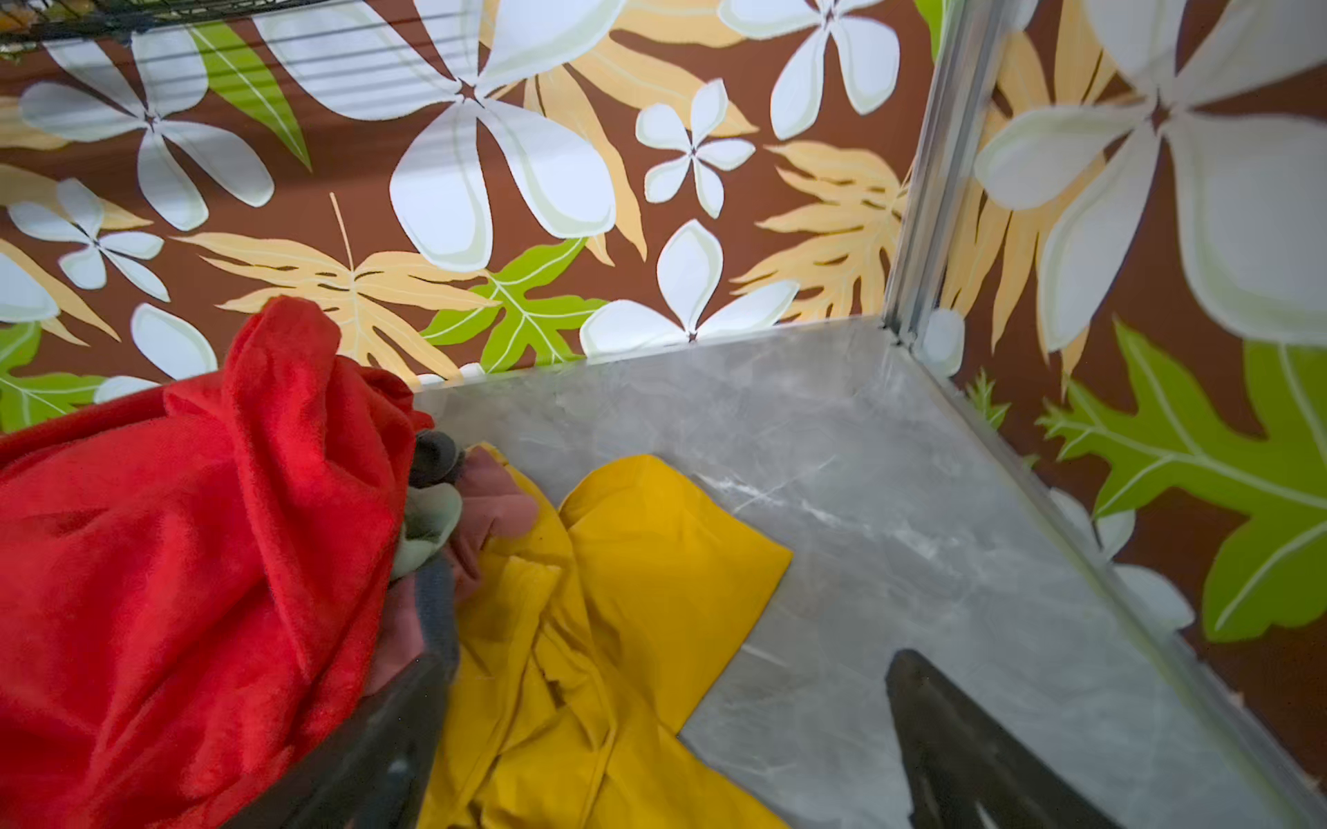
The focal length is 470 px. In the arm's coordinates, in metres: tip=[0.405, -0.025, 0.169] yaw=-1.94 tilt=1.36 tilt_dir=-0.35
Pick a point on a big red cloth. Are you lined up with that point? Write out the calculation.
Big red cloth: at (200, 508)
Where the gripper would land if lowered straight down: below the image
Offset right in the image ≈ -0.128 m
Offset up in the image ≈ 0.045 m
Image right, in the arm's axes = (cos(yaw), sin(yaw)) = (cos(-1.94), sin(-1.94)) = (-0.361, -0.933)
Image up, in the arm's axes = (-sin(yaw), cos(yaw)) = (0.933, -0.361)
Move = offset right × image right + offset up × image up = -0.128 × (-0.361, -0.933) + 0.045 × (0.933, -0.361) = (0.088, 0.103) m
Target = tip + move = (0.405, -0.025) + (0.088, 0.103) = (0.493, 0.078) m
Distance to move = √(0.088² + 0.103²) = 0.135 m
Lined up (within 0.02 m)? 0.135 ≥ 0.02, so no
